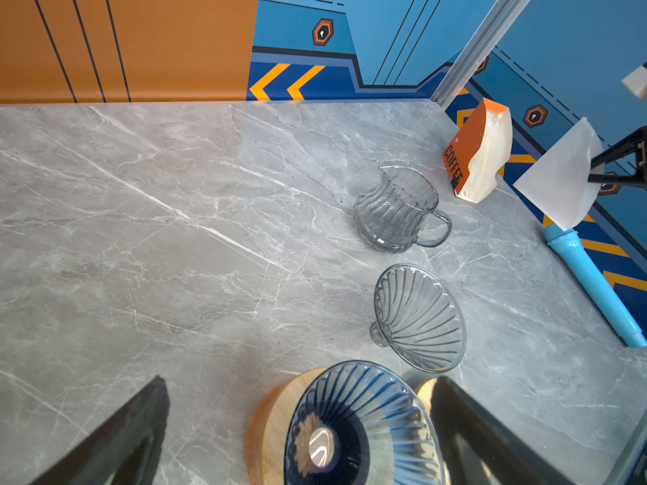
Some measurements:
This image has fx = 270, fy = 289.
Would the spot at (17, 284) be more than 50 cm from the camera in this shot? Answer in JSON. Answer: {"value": false}
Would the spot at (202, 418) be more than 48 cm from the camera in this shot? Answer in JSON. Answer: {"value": false}
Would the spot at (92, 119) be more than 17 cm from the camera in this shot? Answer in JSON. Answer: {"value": true}
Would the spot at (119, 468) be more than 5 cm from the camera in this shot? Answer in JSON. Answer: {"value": true}
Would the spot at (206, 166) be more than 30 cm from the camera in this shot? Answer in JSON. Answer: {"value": true}
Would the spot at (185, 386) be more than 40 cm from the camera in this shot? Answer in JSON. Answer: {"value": false}
